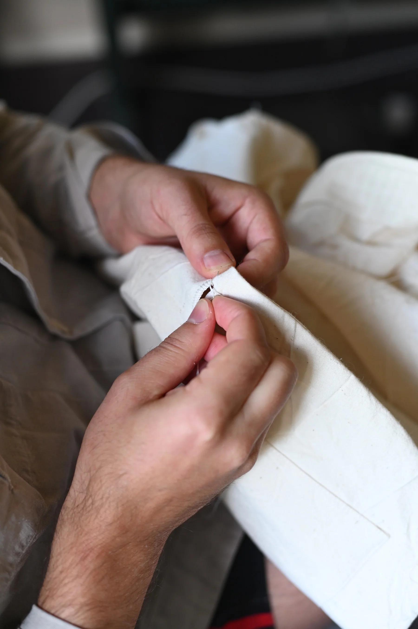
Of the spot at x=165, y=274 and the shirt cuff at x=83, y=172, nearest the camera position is the spot at x=165, y=274.
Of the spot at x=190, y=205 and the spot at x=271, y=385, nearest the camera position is the spot at x=271, y=385.
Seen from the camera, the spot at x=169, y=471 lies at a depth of 32.8 cm.
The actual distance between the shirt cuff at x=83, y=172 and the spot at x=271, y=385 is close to 22.2 cm.
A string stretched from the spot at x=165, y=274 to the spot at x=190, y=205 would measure 3.9 cm.
